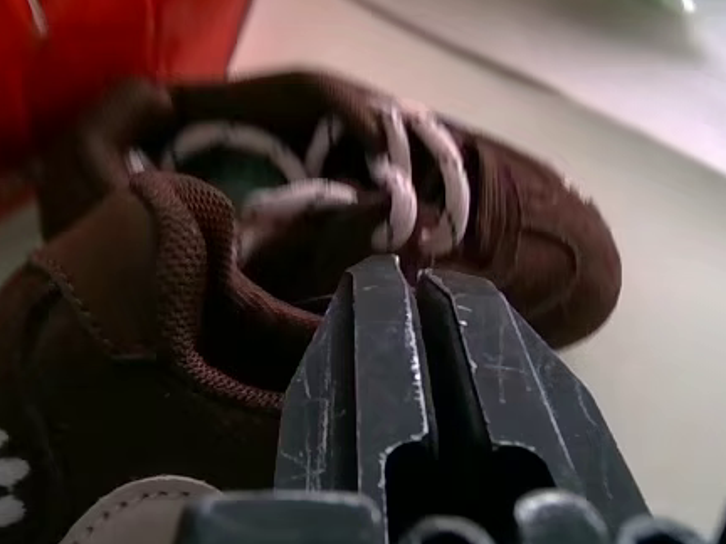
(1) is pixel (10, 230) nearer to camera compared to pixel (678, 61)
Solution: yep
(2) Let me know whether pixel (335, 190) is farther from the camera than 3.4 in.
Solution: yep
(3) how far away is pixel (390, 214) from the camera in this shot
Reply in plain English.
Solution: From the lens, pixel (390, 214) is about 4.9 in away.
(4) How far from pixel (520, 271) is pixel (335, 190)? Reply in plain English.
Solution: The segment joining pixel (335, 190) and pixel (520, 271) has a length of 2.0 in.
